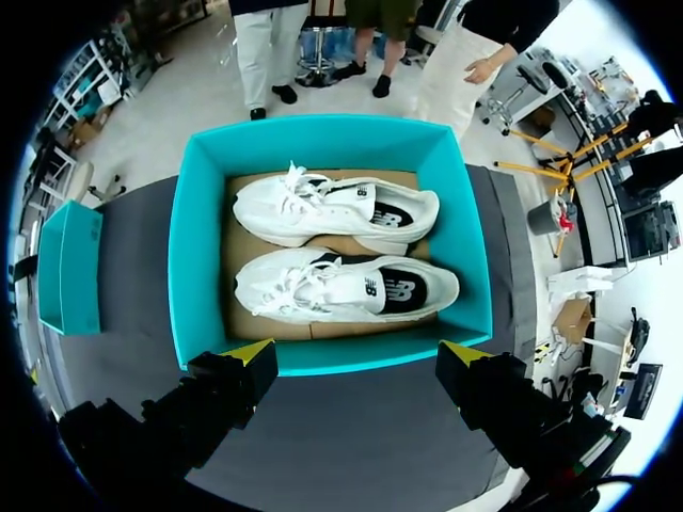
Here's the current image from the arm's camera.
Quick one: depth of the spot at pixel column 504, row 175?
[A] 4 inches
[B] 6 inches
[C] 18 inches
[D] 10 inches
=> [C]
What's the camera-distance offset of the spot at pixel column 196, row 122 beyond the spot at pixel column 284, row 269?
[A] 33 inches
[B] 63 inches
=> [A]
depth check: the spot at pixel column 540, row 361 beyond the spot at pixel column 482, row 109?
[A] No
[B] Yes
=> [A]
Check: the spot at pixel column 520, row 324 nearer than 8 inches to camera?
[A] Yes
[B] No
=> [B]
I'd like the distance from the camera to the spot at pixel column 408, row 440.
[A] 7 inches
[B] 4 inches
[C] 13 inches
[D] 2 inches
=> [C]
